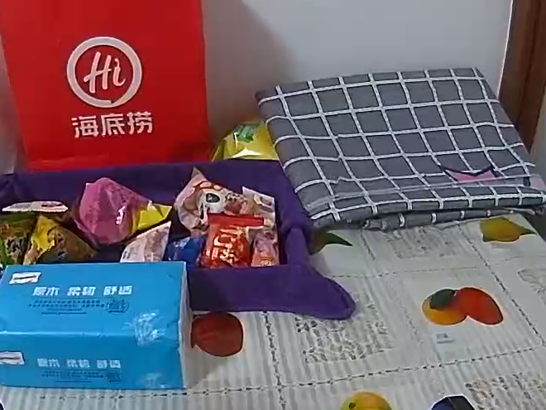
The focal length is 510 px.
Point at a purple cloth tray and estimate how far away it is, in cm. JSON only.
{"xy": [291, 285], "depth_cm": 42.8}
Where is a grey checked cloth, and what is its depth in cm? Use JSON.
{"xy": [383, 151], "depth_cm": 59.3}
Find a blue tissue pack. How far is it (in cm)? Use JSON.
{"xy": [66, 323], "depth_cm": 35.2}
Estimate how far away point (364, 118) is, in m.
0.617
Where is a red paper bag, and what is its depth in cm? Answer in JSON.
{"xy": [103, 46], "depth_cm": 51.2}
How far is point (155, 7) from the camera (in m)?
0.492
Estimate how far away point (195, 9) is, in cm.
49.9
